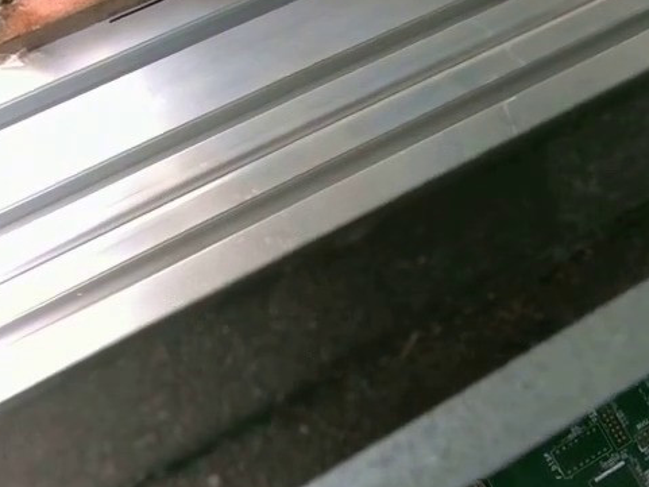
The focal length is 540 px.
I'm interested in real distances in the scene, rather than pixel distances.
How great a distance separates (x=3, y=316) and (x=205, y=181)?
8.9 centimetres

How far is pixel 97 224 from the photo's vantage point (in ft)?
0.673

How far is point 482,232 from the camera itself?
35 mm

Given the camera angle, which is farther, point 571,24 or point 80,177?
point 571,24

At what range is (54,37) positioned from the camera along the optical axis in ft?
0.715

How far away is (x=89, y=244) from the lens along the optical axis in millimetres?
203

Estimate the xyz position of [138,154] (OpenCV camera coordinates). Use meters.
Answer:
(-0.073, -0.035, 0.212)

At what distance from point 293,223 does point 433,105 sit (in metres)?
0.076

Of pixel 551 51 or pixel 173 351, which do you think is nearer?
pixel 173 351

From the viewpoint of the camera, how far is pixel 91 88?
21.7 cm

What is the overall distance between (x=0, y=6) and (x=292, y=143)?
12.6cm

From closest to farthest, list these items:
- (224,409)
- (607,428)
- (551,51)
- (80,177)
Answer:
(224,409), (607,428), (80,177), (551,51)

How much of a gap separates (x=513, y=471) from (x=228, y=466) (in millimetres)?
170

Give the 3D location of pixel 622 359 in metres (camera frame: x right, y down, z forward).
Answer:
(0.020, 0.008, 0.035)

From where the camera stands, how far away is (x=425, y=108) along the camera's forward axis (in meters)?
0.221

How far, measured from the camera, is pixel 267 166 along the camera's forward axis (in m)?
0.213

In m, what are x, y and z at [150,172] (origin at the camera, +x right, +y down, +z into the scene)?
(-0.068, -0.028, 0.210)

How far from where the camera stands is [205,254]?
0.204 m

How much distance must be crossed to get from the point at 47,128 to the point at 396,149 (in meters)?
0.137

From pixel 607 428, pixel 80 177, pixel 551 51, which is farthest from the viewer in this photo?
pixel 551 51

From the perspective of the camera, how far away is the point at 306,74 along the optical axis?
223 millimetres

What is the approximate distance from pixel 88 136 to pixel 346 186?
10.3 cm

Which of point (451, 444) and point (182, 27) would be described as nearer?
point (451, 444)
